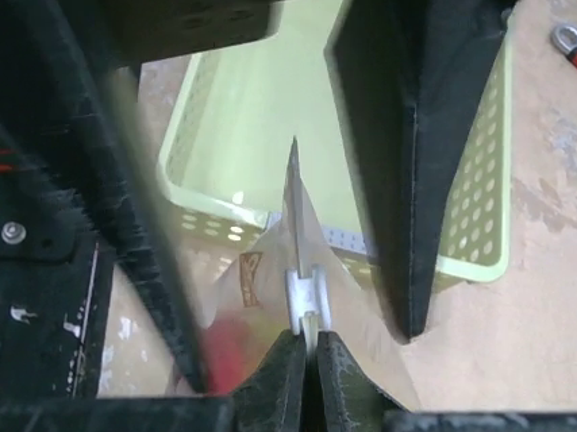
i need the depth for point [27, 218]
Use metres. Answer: Its depth is about 0.37 metres.
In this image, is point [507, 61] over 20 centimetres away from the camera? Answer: Yep
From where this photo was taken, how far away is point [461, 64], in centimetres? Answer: About 9 centimetres from the camera.
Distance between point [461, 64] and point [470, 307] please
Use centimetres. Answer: 35 centimetres
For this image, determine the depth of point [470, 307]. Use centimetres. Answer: Somewhere near 42 centimetres.
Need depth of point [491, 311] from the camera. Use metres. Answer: 0.42 metres.
